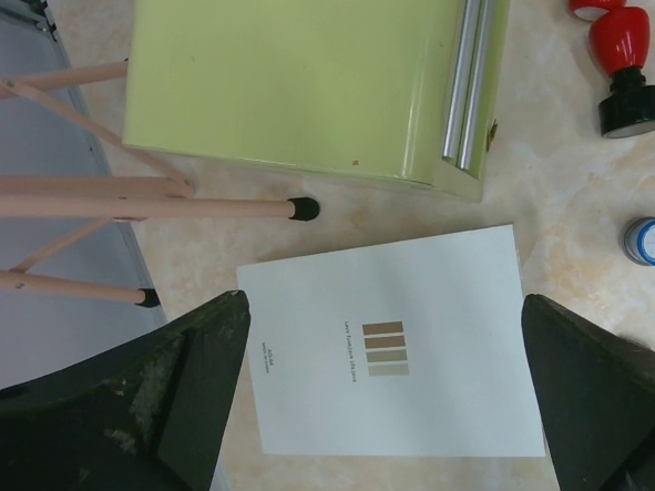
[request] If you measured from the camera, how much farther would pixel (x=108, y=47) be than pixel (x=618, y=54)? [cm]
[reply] roughly 23.3 cm
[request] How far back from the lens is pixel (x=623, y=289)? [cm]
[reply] roughly 30.8 cm
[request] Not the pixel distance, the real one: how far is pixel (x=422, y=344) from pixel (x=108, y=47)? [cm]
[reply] roughly 43.6 cm
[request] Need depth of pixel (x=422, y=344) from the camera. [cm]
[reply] roughly 33.1 cm
